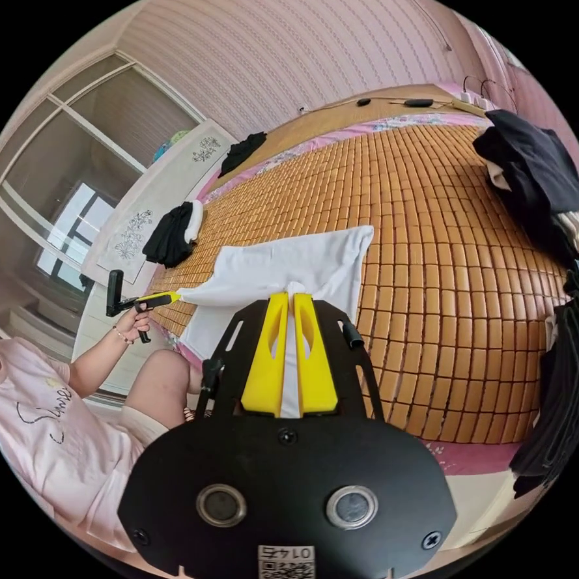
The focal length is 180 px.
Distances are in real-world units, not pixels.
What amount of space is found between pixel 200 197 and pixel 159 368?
1251 millimetres

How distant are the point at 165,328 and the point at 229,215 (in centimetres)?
48.0

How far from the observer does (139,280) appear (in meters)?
0.95

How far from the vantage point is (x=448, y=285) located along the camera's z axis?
17.9 cm

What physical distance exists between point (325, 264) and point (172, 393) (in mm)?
473

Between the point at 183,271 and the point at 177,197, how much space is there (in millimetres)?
856

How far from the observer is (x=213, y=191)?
1096 mm

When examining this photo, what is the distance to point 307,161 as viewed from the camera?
0.54 metres

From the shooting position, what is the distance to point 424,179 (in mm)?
258

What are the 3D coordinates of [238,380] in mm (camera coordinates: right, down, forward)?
(-20, 35, 65)

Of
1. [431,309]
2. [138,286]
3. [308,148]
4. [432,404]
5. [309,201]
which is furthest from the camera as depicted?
[138,286]

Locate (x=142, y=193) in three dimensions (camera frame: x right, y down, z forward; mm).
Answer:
(-1008, -670, 917)

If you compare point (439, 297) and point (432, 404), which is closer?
point (432, 404)

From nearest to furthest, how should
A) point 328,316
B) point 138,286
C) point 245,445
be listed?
point 245,445 → point 328,316 → point 138,286

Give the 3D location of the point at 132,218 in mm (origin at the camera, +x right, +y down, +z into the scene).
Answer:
(-1029, -475, 883)

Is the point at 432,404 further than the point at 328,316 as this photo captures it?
Yes

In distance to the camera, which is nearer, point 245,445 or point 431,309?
point 245,445

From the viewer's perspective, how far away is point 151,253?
2.078 feet

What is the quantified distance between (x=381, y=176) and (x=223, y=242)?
490mm

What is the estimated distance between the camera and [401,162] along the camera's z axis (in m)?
0.31

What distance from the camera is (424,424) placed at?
130mm

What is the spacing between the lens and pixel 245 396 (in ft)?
0.19

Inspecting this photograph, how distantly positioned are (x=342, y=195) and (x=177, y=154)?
1494mm
